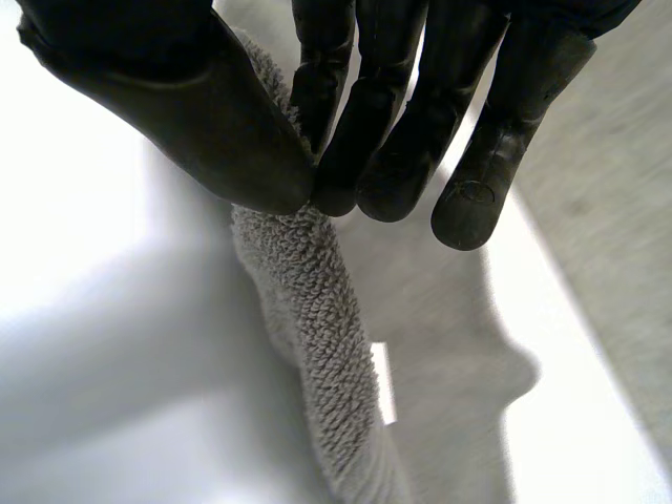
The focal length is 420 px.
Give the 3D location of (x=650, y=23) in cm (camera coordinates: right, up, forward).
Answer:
(43.4, 30.7, 56.1)

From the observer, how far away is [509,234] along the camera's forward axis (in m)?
0.620

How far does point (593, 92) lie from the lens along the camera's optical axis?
2.010 feet

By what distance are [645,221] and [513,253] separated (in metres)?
0.190

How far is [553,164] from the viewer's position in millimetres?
659

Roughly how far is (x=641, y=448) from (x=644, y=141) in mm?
431

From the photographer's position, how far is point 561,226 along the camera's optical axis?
662mm

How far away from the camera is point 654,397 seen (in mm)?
605

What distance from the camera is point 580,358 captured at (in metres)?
0.588

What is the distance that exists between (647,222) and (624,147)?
0.113m

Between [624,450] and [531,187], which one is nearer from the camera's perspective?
[624,450]

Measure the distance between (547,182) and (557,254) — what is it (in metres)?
0.119

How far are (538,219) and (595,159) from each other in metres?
0.123

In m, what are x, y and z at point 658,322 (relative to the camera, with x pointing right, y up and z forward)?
(0.471, -0.107, 0.591)

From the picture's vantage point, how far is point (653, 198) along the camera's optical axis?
57.9cm

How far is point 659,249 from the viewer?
0.581 meters

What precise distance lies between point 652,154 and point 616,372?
12.88 inches

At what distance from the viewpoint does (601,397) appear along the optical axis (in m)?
0.572

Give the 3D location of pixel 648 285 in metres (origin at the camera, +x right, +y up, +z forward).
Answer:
(0.459, -0.053, 0.595)
